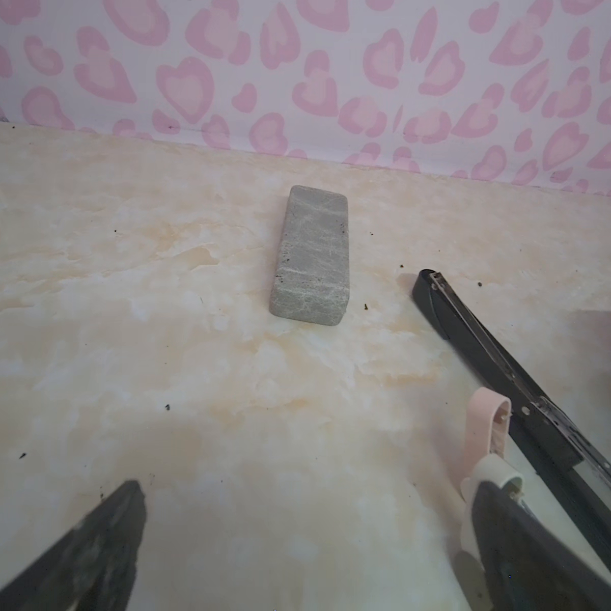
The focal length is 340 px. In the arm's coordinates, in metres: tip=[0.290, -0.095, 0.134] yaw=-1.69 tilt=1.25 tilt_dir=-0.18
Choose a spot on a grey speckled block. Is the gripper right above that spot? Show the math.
Grey speckled block: pixel (309, 296)
Spot straight below the gripper: (258, 582)
Offset right in the picture ≈ 0.024 m
Offset up in the picture ≈ 0.173 m
Picture right, in the arm's axes = (cos(yaw), sin(yaw)) = (cos(-1.69), sin(-1.69)) = (-0.119, -0.993)
Picture up, in the arm's axes = (-sin(yaw), cos(yaw)) = (0.993, -0.119)
Move = offset right × picture right + offset up × picture up = 0.024 × (-0.119, -0.993) + 0.173 × (0.993, -0.119) = (0.169, -0.044) m
Target = tip + move = (0.290, -0.095) + (0.169, -0.044) = (0.459, -0.139) m
Distance to move = √(0.169² + (-0.044)²) = 0.175 m
Lined up (within 0.02 m)? 0.175 ≥ 0.02, so no
